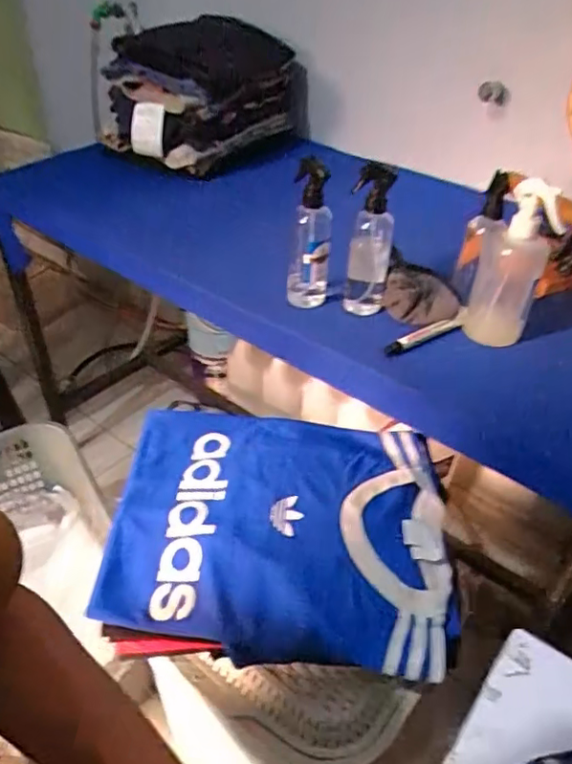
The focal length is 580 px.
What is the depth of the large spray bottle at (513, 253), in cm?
71.6
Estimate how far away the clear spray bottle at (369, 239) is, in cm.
76.2
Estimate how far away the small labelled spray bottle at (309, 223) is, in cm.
75.7
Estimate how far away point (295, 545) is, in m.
0.62
